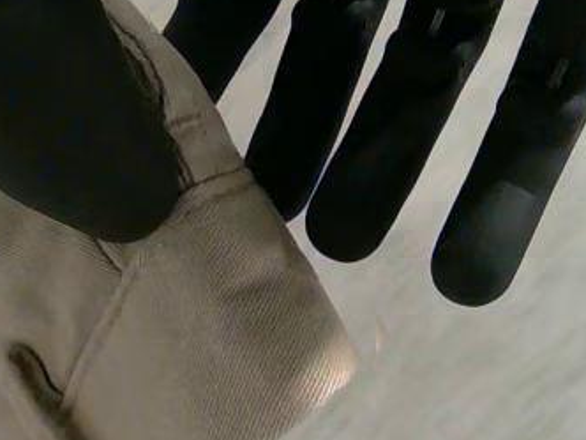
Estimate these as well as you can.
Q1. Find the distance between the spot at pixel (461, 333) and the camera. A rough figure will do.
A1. 61 centimeters.

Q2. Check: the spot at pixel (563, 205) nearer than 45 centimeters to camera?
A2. No.

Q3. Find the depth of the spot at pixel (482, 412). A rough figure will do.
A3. 60 centimeters.

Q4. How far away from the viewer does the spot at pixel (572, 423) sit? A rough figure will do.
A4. 59 centimeters.

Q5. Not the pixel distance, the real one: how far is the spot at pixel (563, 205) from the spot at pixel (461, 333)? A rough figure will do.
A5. 15 centimeters.

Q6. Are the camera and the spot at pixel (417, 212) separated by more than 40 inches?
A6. No.

